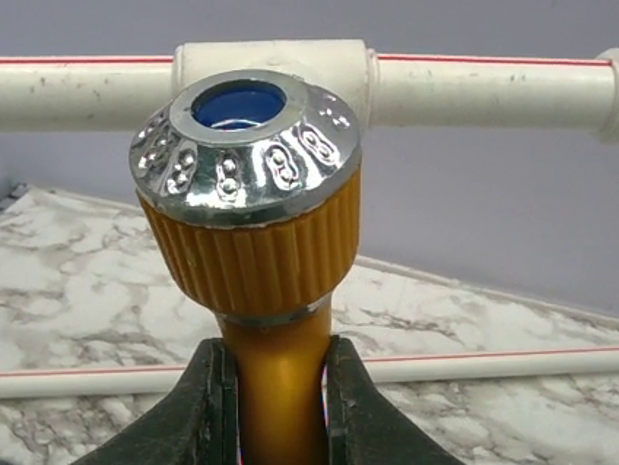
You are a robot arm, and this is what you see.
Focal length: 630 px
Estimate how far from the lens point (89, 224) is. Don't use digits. Seven hundred ninety-six millimetres
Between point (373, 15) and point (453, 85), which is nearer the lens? Point (453, 85)
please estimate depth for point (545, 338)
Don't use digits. Six hundred fifty-nine millimetres
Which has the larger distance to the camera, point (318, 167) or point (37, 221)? Point (37, 221)
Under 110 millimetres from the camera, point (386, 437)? Yes
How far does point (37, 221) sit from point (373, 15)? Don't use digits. Four hundred eighty-four millimetres
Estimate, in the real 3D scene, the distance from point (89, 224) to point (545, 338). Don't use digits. Five hundred fifty-five millimetres
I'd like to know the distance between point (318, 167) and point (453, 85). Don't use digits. One hundred twenty-six millimetres
